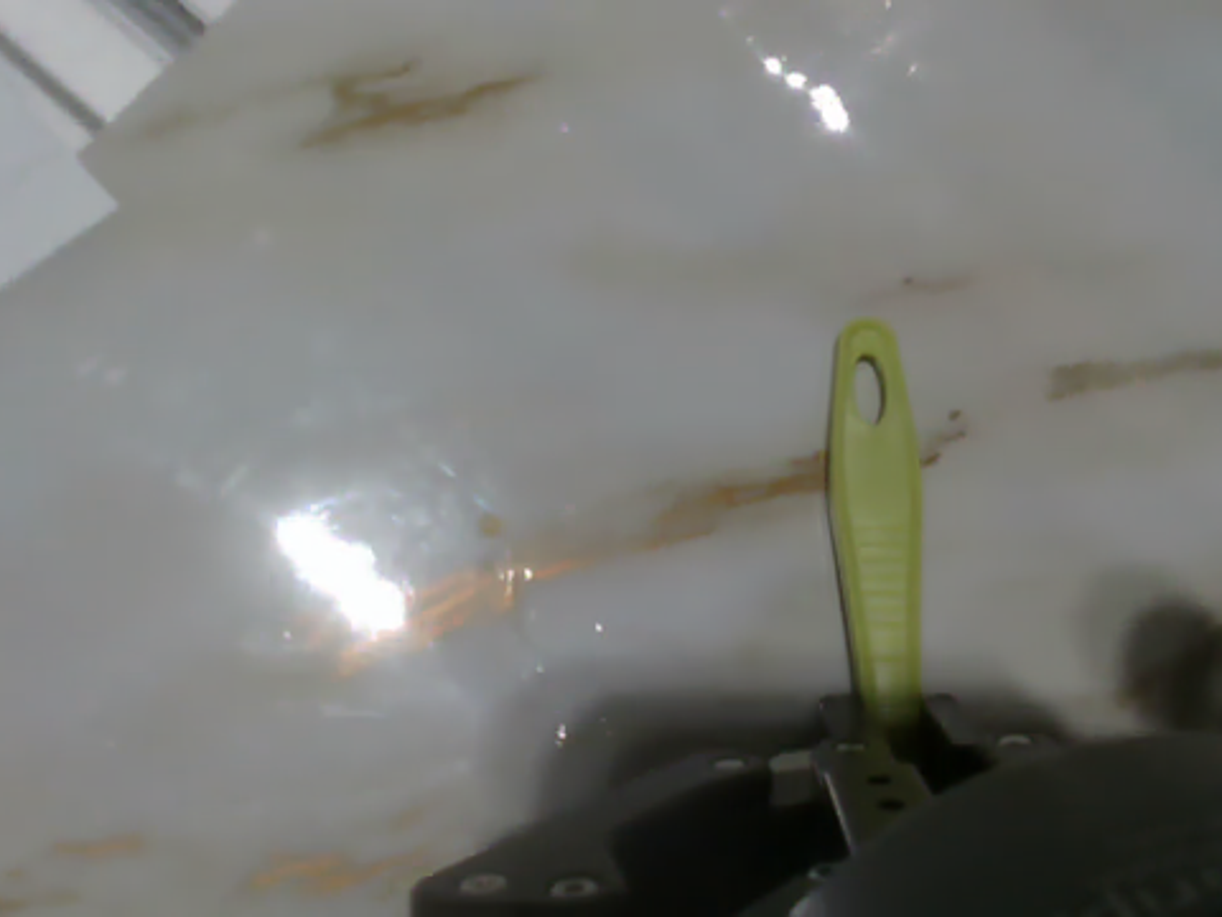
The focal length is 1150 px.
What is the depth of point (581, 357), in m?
0.22
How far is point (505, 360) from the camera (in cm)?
21.3
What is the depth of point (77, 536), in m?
0.20
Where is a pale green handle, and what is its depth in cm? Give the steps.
Position in the image: (871, 447)
Endpoints: (833, 527), (920, 527)
Size in pixels = 920 - 833 = 87 px
True size: about 1.6 cm
Distance = focal length * true size / size in pixels = 1150 * 1.6 / 87 = 21.1 cm
